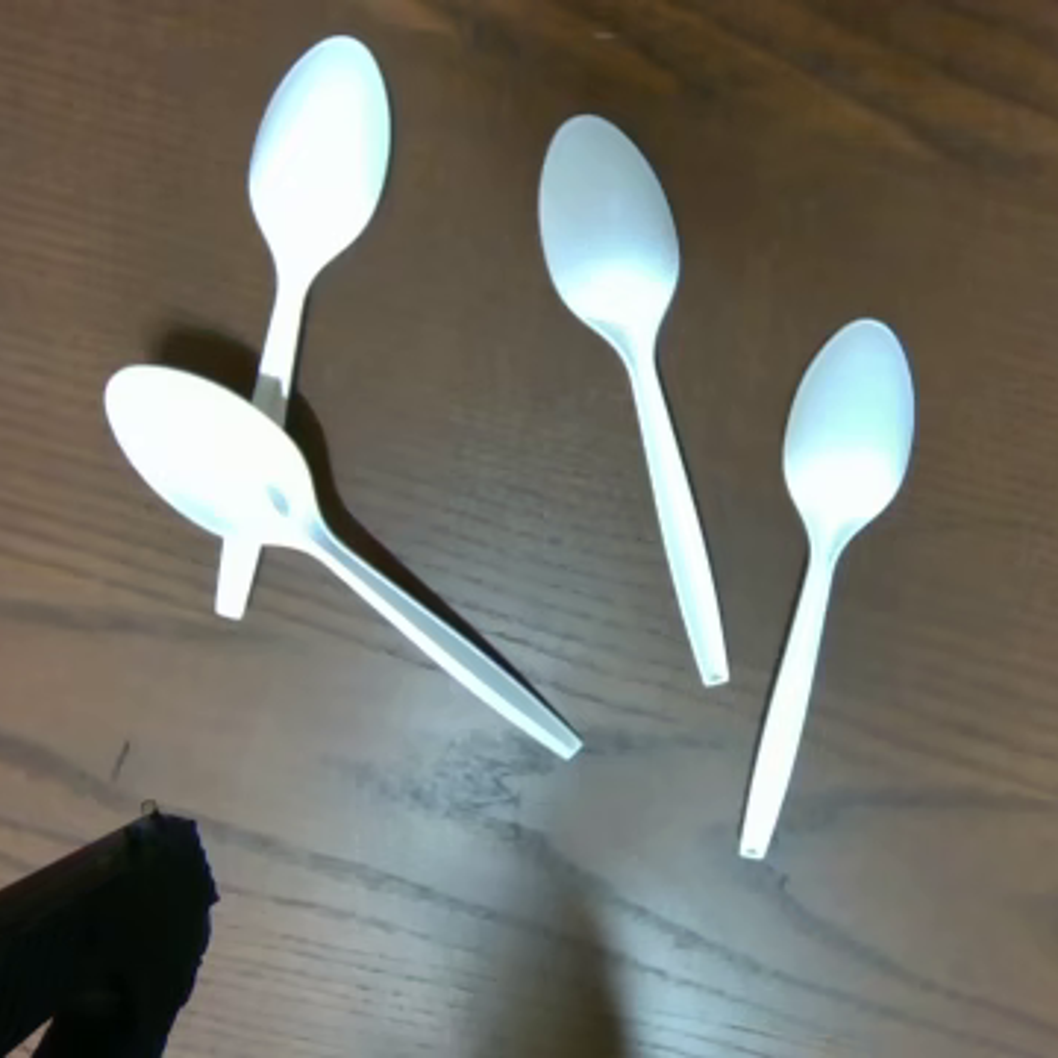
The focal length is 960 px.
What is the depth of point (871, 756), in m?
0.299
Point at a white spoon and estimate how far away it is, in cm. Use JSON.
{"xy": [609, 233], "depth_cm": 26.6}
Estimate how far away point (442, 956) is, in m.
0.308
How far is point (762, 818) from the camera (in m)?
0.299
